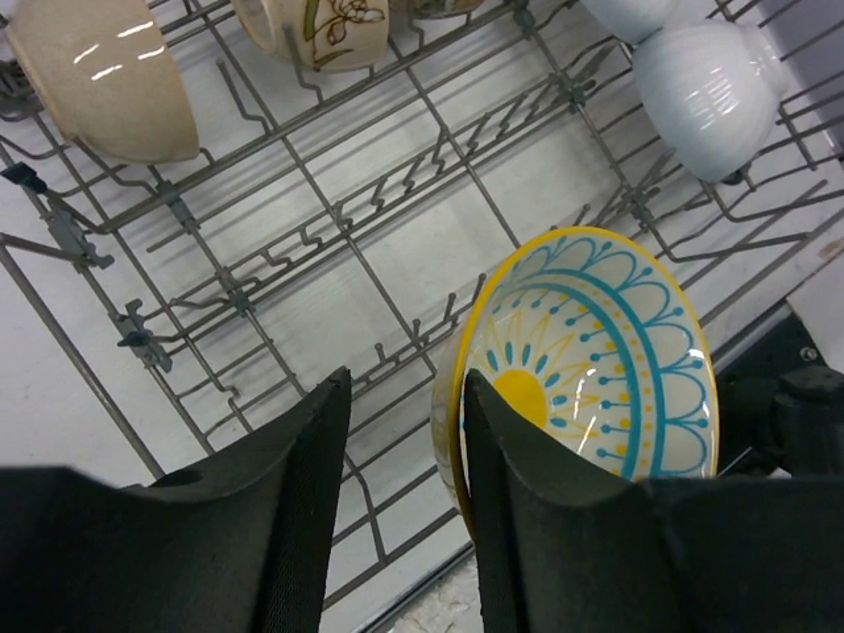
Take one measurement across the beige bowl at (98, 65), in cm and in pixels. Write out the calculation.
Real size: about 6.9 cm
Edges: (46, 107), (166, 50)
Size in pixels = sqrt((166 - 46)^2 + (107 - 50)^2) = 133 px
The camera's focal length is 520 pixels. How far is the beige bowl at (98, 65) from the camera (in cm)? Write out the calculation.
Depth = focal length * real size / size in pixels = 520 * 6.9 / 133 = 27.0 cm
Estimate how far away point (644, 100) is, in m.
0.35
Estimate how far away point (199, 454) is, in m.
0.39
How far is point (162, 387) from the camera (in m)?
0.35
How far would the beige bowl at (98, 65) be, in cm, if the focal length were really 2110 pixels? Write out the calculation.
Depth = focal length * real size / size in pixels = 2110 * 6.9 / 133 = 109.5 cm
